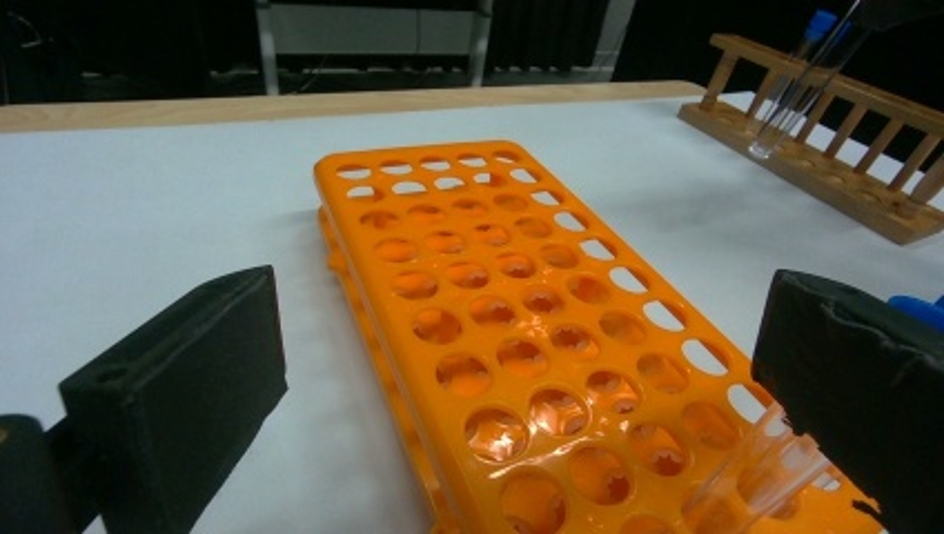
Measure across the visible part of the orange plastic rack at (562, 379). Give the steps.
Physical span ≈ 12.4 cm
Edges: (386, 390), (664, 283)
Span in the image = √((664 - 386)² + (390 - 283)²) = 298 px
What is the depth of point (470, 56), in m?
1.84
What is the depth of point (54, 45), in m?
1.41
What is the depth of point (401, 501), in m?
0.17
